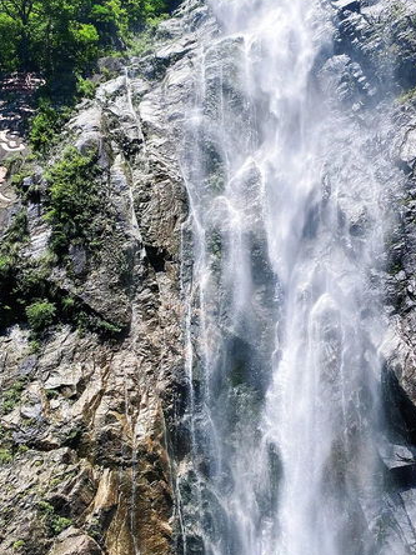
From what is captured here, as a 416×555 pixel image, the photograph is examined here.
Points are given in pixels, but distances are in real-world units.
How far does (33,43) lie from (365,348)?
15.6 m

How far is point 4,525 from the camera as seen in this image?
25.5 feet

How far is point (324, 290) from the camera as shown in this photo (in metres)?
12.6

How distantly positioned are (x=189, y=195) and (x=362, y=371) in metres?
6.84

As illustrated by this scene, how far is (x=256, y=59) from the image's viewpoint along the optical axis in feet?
61.6

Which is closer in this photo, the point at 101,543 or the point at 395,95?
the point at 101,543

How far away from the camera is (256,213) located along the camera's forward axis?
14380 mm

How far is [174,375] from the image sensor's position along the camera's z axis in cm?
1112

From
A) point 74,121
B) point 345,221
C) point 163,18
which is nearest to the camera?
point 345,221

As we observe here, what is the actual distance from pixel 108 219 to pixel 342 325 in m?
6.06

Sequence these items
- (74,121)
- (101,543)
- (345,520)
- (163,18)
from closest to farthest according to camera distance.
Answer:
(101,543)
(345,520)
(74,121)
(163,18)

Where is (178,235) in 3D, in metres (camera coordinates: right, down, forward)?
(-0.77, -1.06, 13.74)

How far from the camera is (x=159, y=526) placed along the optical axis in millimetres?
8966

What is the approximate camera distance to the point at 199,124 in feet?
54.9

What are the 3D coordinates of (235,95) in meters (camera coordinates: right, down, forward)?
(0.88, -5.85, 17.54)

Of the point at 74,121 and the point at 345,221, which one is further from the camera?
the point at 74,121

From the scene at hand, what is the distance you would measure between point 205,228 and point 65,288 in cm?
420

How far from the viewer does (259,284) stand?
43.0 ft

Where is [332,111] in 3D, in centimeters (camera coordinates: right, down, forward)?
(374, -494, 1625)

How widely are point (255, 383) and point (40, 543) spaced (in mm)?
5525

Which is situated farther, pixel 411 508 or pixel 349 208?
pixel 349 208

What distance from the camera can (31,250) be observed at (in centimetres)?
1261

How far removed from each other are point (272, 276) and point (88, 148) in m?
6.19
